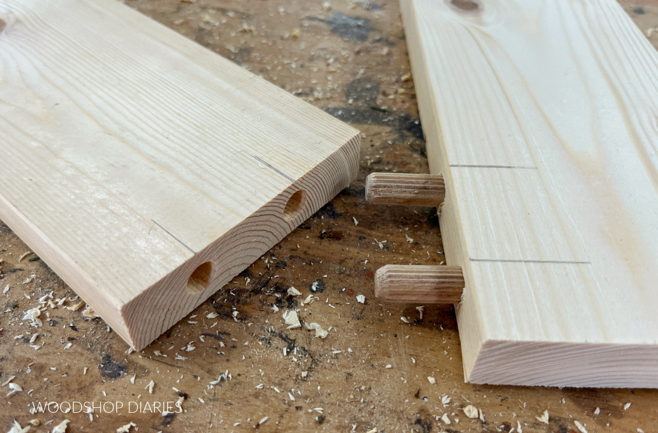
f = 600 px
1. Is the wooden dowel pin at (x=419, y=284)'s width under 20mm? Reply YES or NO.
YES.
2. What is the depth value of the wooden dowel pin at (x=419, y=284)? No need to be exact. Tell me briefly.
The wooden dowel pin at (x=419, y=284) lies at roughly 155mm from the camera.
